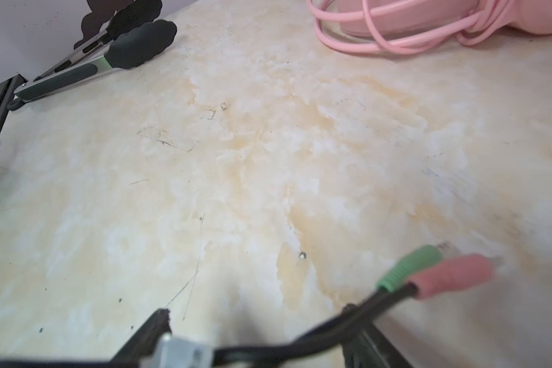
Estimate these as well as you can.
(1) Along the gripper's pointing direction, would the pink headset lie beyond a 10 inches advance?
Solution: no
(2) Camera view: the pink headset left or right of the gripper?
Solution: For the pink headset, it's right.
(3) From the end effector's own viewpoint, up or down to point at the pink headset?
Solution: Up.
